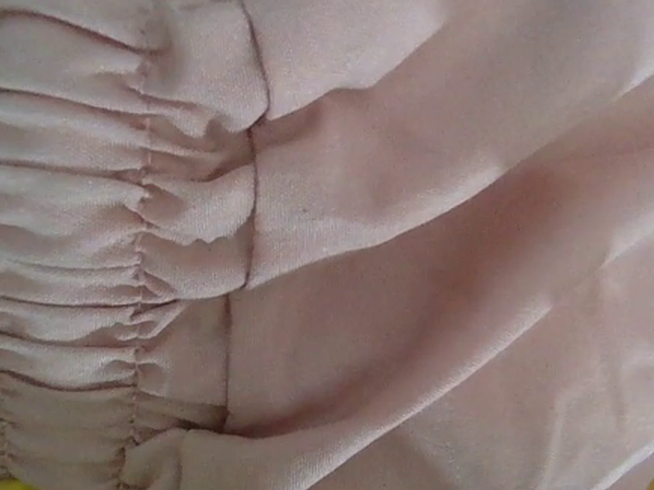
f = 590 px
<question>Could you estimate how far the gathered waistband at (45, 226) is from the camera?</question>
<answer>~73 millimeters.</answer>
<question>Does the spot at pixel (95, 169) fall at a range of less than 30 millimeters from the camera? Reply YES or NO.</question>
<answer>NO.</answer>
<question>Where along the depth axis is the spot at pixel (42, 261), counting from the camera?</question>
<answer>~74 millimeters.</answer>
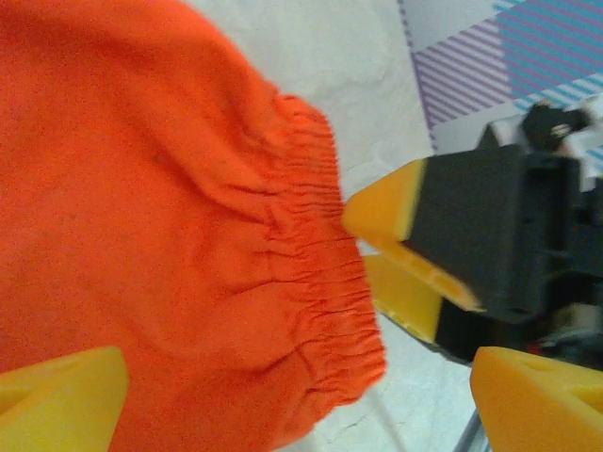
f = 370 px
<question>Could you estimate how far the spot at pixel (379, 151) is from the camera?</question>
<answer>~325 millimeters.</answer>
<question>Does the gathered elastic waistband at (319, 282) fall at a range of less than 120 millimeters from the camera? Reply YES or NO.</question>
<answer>NO.</answer>
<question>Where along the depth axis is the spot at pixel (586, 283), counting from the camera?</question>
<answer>~129 millimeters.</answer>
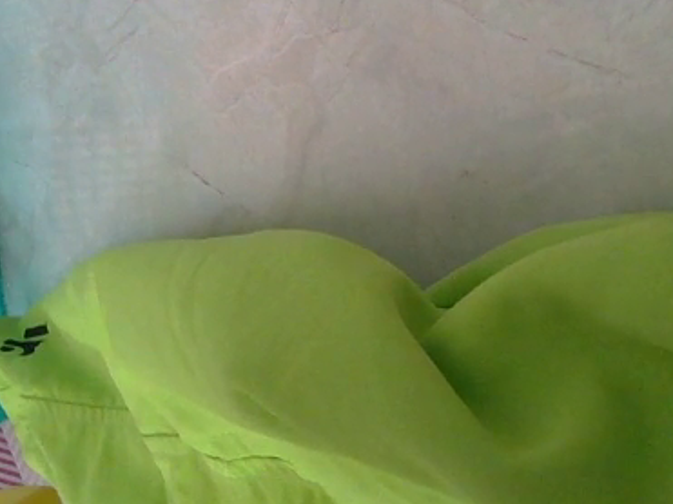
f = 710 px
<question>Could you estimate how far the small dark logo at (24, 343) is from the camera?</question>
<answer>~377 millimeters.</answer>
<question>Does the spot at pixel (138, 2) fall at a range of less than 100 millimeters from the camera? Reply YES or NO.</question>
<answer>NO.</answer>
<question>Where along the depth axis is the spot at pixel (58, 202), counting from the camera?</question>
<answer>~344 millimeters.</answer>
